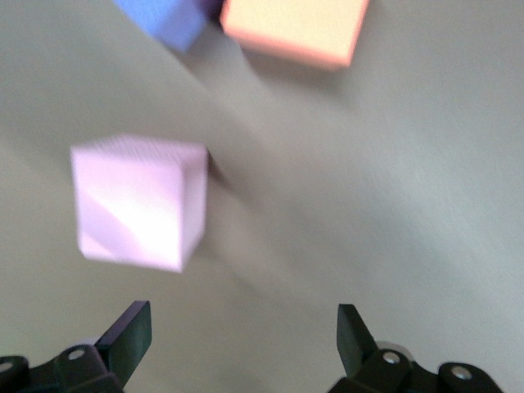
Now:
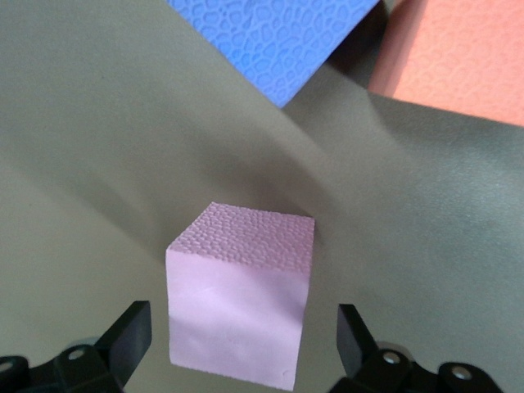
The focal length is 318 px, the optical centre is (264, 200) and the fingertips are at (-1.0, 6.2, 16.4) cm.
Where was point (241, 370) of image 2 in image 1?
[137, 253]
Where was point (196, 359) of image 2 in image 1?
[102, 246]
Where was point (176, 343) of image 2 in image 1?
[85, 233]
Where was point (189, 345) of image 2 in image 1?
[96, 234]
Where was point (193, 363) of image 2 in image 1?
[100, 251]
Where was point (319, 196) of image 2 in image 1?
[207, 128]
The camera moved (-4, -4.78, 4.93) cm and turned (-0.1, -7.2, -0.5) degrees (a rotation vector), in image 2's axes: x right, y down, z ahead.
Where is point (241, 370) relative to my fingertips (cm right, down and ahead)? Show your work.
In image 1: (137, 253)
Lens distortion: small
With the camera's turn undone = (137, 253) rotated by (0.1, 7.2, 0.5) degrees = (181, 249)
Parallax in y = 249 - 370 = -121 px
Pixels from centre = 249 - 200 = 49 px
Depth = (focal length * move down - pixels from centre * move ahead) / parallax = (318 * (-4.78) - 49 * 4.93) / (-121) = (-1520.04 - 241.57) / (-121) = -1761.61 / (-121) = 14.6 cm
Right of the camera = (x - centre x) * depth / focal length = (241 - 264) * 14.6 / 318 = -1.1 cm
Down from the camera = (y - centre y) * depth / focal length = (370 - 200) * 14.6 / 318 = 7.8 cm
From the fingertips = (right, down, depth) - fingertips = (-1.1, 7.8, 14.6) - (-1.0, 6.2, 16.4) = (-0.1, 1.6, -1.8) cm
Between the fingers? maybe
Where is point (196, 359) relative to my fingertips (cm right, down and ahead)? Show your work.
In image 1: (102, 246)
Lens distortion: small
With the camera's turn undone = (102, 246) rotated by (0.1, 7.2, 0.5) degrees = (149, 242)
Parallax in y = 242 - 359 = -117 px
Pixels from centre = 242 - 200 = 42 px
Depth = (focal length * move down - pixels from centre * move ahead) / parallax = (318 * (-4.78) - 42 * 4.93) / (-117) = (-1520.04 - 207.06) / (-117) = -1727.1 / (-117) = 14.8 cm
Right of the camera = (x - centre x) * depth / focal length = (196 - 264) * 14.8 / 318 = -3.2 cm
Down from the camera = (y - centre y) * depth / focal length = (359 - 200) * 14.8 / 318 = 7.4 cm
From the fingertips = (right, down, depth) - fingertips = (-3.2, 7.4, 14.8) - (-1.0, 6.2, 16.4) = (-2.2, 1.2, -1.6) cm
Between the fingers? maybe
